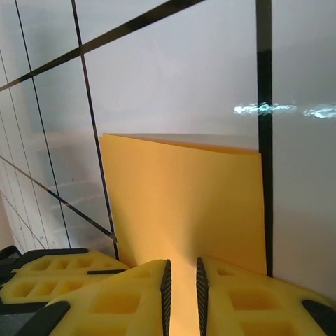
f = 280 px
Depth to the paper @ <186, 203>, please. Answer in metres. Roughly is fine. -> 0.09
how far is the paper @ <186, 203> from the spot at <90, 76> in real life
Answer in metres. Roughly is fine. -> 0.08
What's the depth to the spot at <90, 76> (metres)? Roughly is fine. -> 0.13
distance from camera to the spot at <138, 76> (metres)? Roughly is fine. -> 0.10
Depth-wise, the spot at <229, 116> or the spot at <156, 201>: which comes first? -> spot at <229, 116>
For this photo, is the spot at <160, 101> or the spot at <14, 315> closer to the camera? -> spot at <160, 101>
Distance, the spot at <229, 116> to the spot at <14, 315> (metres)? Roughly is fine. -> 0.12
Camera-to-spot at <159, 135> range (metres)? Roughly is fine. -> 0.10
